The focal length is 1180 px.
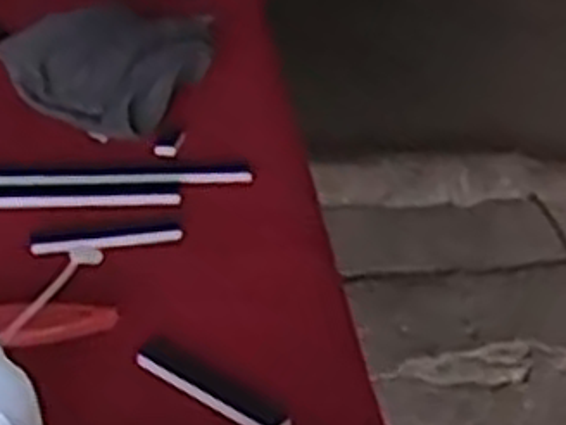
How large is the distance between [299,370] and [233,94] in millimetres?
280

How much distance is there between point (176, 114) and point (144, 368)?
0.840ft

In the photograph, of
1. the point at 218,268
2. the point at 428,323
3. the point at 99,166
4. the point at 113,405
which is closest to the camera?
the point at 113,405

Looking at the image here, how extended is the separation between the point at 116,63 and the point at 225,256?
21.9 centimetres

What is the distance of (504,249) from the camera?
2074 mm

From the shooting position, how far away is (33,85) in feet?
2.618

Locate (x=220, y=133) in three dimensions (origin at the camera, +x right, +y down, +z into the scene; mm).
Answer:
(-41, -50, 755)

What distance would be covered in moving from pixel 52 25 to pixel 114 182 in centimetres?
18.4

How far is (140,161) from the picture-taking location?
29.08 inches

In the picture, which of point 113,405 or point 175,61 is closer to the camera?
point 113,405

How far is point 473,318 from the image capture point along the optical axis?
6.127 feet

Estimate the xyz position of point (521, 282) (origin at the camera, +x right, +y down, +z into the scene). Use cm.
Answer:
(40.1, 11.7, 200.7)

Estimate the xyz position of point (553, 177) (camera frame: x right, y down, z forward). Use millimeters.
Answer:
(514, -68, 2273)

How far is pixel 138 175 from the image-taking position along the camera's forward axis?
0.721 m

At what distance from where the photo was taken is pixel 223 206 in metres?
0.693

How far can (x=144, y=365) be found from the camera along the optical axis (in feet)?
1.830

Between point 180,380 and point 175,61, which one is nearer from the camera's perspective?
point 180,380

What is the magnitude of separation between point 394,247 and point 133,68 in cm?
124.5

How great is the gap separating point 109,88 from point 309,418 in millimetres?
333

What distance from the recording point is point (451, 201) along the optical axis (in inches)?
84.76

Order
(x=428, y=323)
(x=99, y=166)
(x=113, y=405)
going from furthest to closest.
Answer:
(x=428, y=323) > (x=99, y=166) > (x=113, y=405)

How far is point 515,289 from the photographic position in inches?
78.46

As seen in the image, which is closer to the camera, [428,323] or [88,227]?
[88,227]
